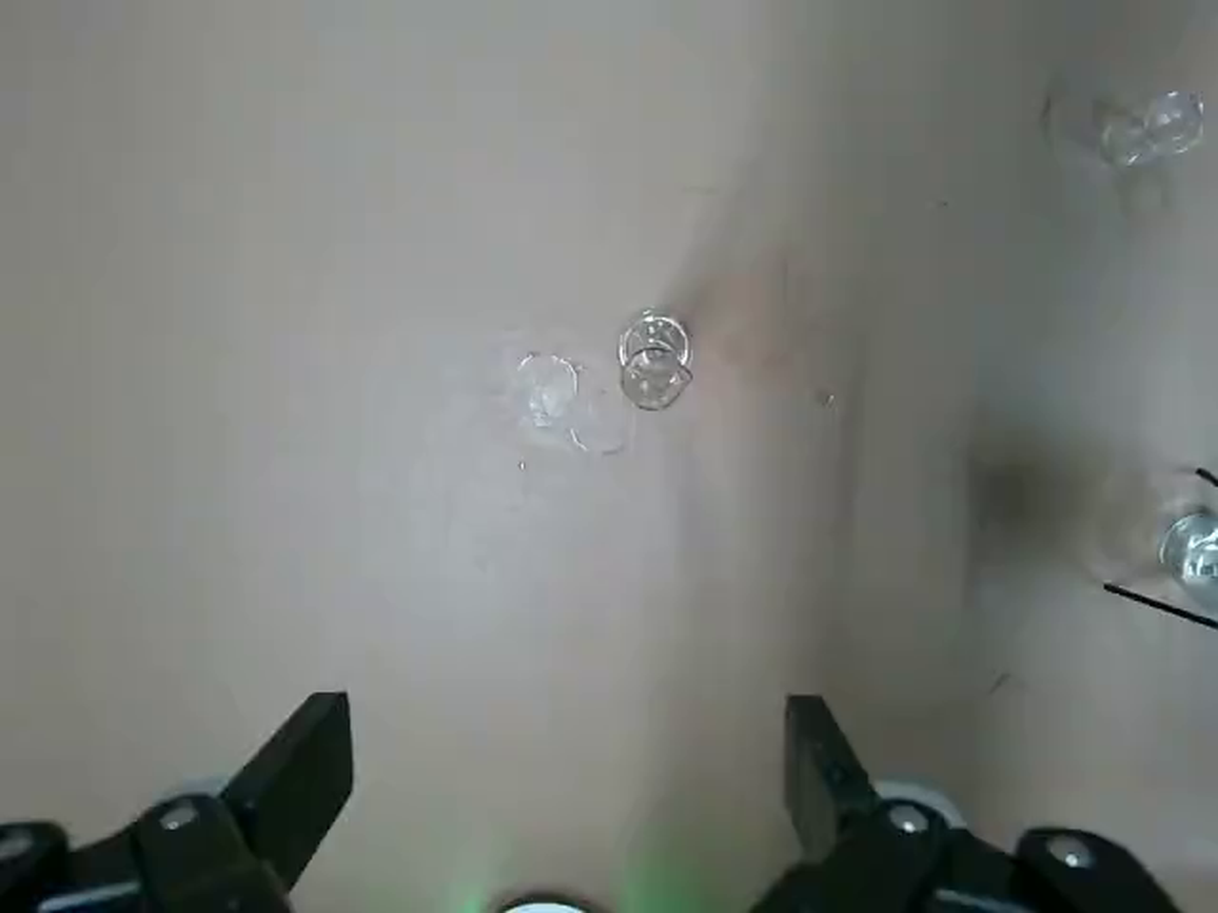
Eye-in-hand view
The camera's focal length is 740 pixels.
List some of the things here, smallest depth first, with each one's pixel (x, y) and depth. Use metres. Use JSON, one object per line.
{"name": "clear glass cup", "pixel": [1119, 134], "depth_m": 0.532}
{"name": "clear glass cup", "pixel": [655, 349], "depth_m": 0.582}

